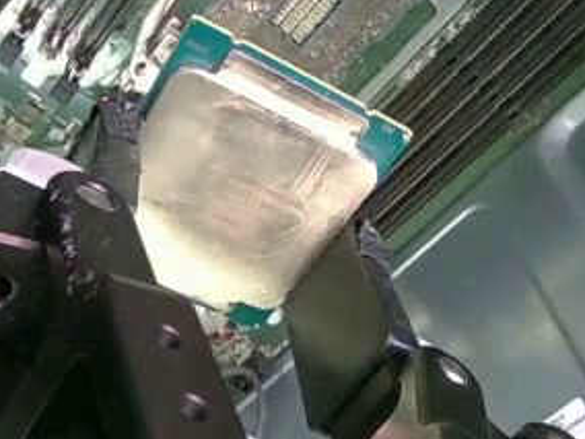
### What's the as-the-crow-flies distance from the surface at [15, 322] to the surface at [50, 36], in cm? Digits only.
17.1

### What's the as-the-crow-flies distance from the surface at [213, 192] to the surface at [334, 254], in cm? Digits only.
2.6

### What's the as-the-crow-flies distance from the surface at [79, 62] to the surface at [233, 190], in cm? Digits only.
13.7

